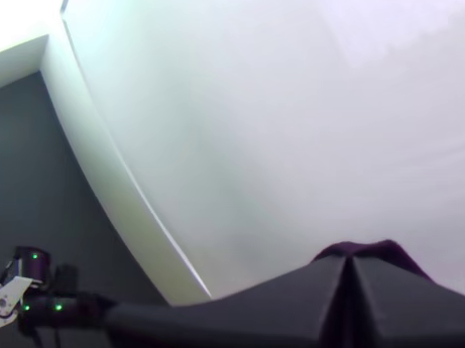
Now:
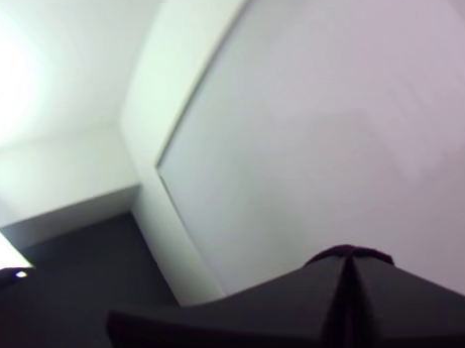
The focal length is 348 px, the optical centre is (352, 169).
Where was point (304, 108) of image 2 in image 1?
out of view
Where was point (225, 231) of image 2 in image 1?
[114, 68]
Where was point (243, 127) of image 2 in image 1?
out of view
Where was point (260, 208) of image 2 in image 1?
[148, 30]
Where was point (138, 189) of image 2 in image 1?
[45, 39]
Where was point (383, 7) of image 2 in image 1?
out of view
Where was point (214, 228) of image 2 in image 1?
[105, 67]
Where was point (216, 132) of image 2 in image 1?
out of view
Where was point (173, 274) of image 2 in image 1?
[73, 135]
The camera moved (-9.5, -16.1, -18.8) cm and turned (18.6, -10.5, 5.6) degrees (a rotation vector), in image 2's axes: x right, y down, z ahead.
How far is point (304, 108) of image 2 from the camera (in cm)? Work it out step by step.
In image 1: out of view, so can't triangulate
Depth by eye ≈ 84.9 cm
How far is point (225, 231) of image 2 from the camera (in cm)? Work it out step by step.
In image 1: (114, 68)
Lens distortion: too large to triangulate
Depth by eye ≈ 114.5 cm
